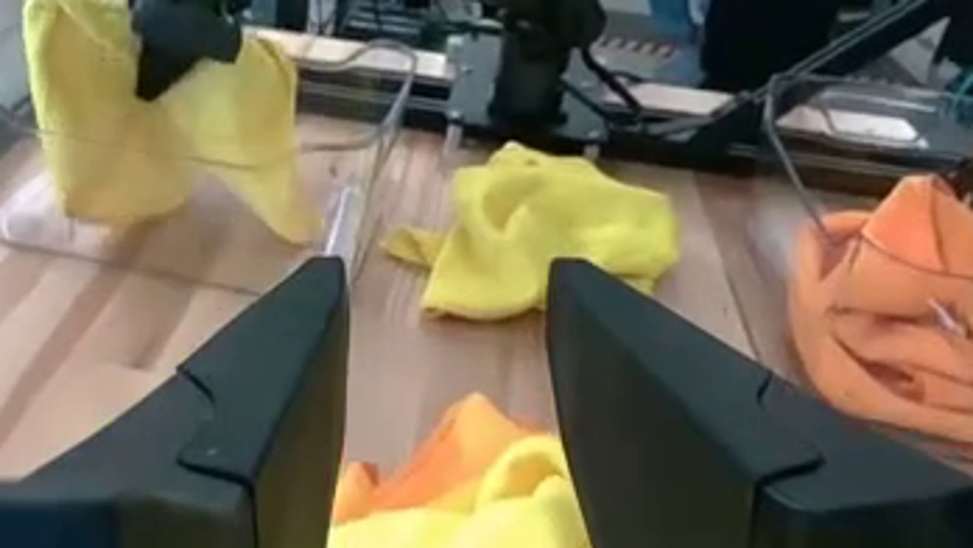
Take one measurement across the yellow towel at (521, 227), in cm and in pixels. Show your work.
Physical size ~ 17.7 cm
Opposite edges: (390, 251), (668, 201)
Size in pixels = sqrt((668 - 390)**2 + (251 - 201)**2) = 282 px
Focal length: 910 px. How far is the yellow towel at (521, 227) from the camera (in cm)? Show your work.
Depth = focal length * physical size / size in pixels = 910 * 17.7 / 282 = 57.1 cm
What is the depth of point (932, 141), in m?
0.680
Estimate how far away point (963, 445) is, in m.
0.451
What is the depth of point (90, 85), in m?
0.505
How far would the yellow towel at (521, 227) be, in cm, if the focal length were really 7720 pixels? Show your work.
Depth = focal length * physical size / size in pixels = 7720 * 17.7 / 282 = 484.6 cm
